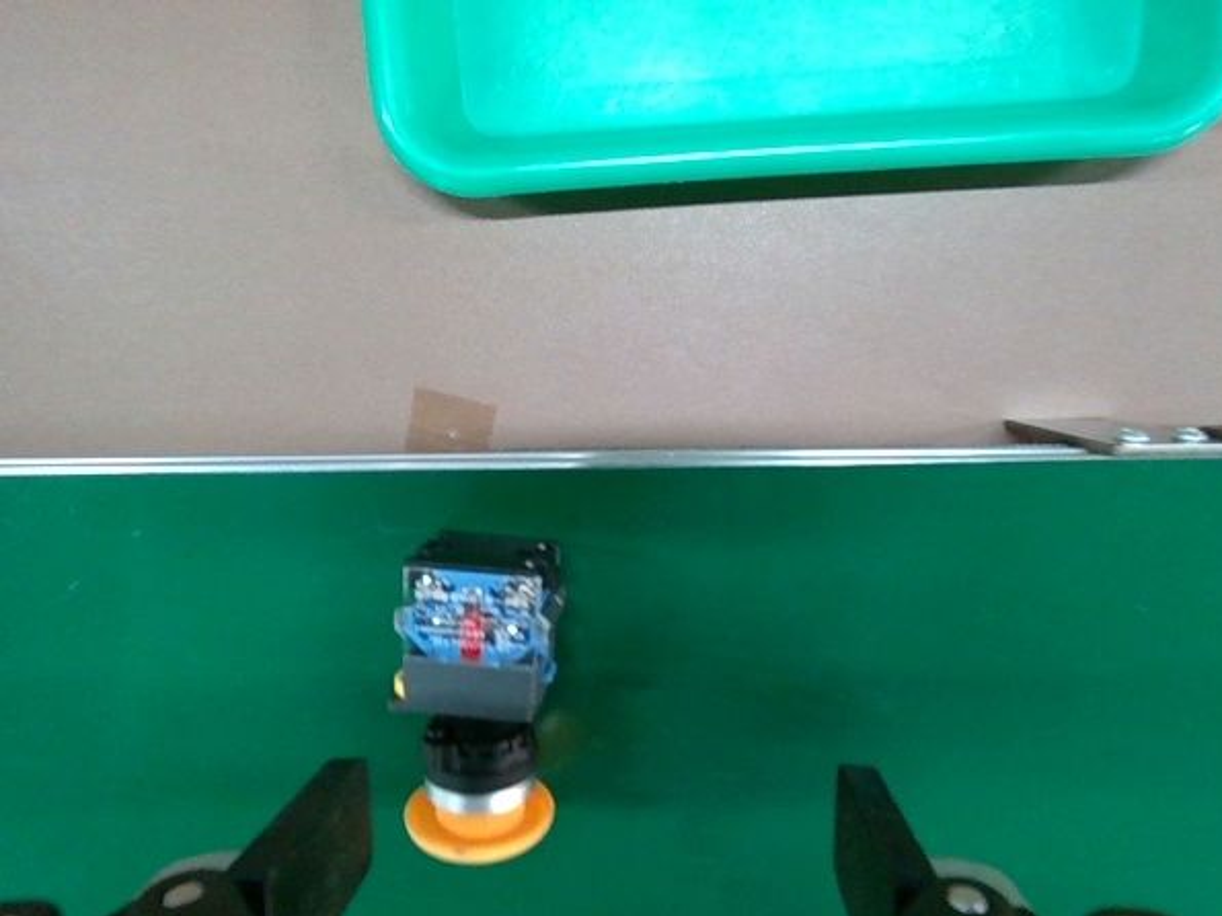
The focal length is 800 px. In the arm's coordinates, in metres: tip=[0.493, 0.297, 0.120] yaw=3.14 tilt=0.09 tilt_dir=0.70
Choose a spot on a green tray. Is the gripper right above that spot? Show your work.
Green tray: pixel (504, 97)
Where the gripper would land: (634, 681)
Offset right in the image ~ -0.044 m
Offset up in the image ~ 0.170 m
Image right, in the arm's axes = (cos(yaw), sin(yaw)) = (cos(3.14), sin(3.14)) = (-1.000, 0.002)
Image up, in the arm's axes = (-sin(yaw), cos(yaw)) = (-0.002, -1.000)
Move = offset right * image right + offset up * image up = -0.044 * (-1.000, 0.002) + 0.170 * (-0.002, -1.000) = (0.044, -0.170) m
Goal = tip + move = (0.493, 0.297) + (0.044, -0.170) = (0.537, 0.127) m
Distance to move = sqrt(0.044**2 + (-0.170)**2) = 0.176 m
Lined up (within 0.02 m)? 0.176 >= 0.02, so no
